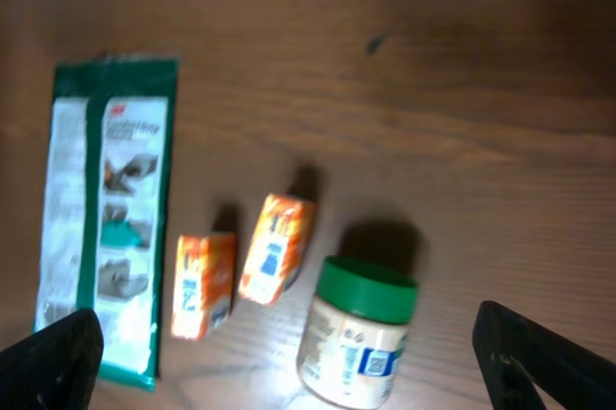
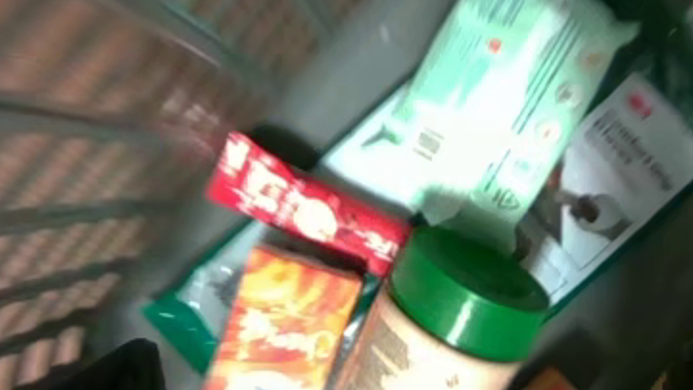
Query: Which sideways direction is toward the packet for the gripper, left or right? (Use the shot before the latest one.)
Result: left
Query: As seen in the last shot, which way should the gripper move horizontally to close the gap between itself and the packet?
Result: right
